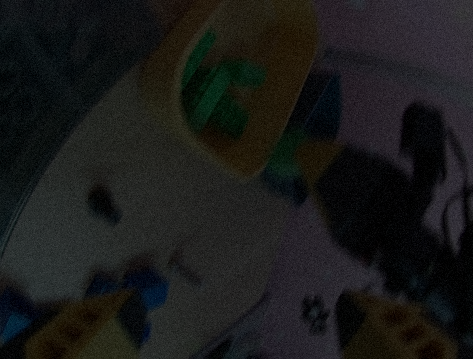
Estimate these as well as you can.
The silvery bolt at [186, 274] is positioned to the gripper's left.
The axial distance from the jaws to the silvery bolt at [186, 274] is 0.139 metres.
